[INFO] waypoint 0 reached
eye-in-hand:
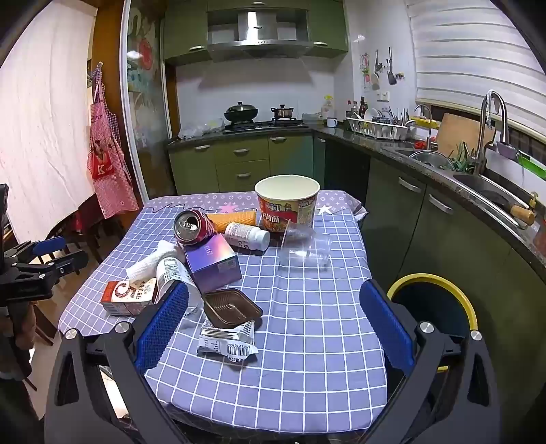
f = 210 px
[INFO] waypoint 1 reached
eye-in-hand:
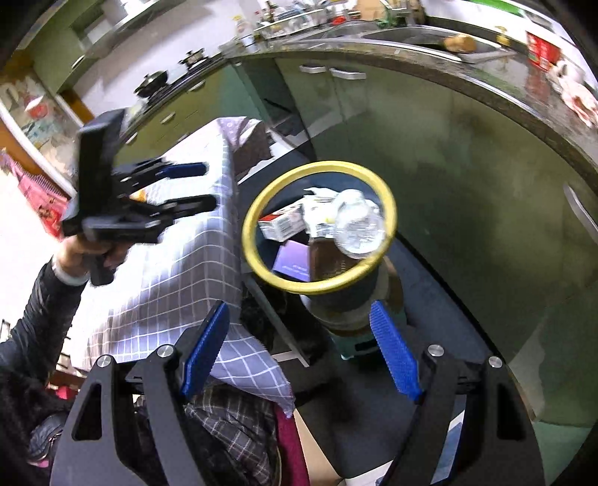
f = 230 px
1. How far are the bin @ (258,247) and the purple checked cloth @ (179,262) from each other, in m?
The real-world distance between the bin @ (258,247) and the purple checked cloth @ (179,262) is approximately 0.13 m.
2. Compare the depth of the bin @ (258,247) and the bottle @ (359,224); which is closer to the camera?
Of the bin @ (258,247) and the bottle @ (359,224), the shallower in depth is the bottle.
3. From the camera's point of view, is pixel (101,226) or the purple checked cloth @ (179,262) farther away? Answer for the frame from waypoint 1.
Ranking the purple checked cloth @ (179,262) and pixel (101,226) by depth, the farther comes out as the purple checked cloth @ (179,262).
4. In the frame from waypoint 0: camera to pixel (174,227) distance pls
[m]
The depth of pixel (174,227) is 0.34 m.
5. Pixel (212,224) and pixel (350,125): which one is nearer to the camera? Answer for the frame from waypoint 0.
From the camera's viewpoint, the closer of pixel (212,224) and pixel (350,125) is pixel (212,224).
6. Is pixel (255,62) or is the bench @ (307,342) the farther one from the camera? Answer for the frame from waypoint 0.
Looking at pixel (255,62) and the bench @ (307,342), the one further back is pixel (255,62).
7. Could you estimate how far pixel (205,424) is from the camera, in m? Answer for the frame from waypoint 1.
The depth at pixel (205,424) is 0.30 m.
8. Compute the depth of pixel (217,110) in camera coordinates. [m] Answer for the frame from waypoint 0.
The z-distance from the camera to pixel (217,110) is 1.93 m.
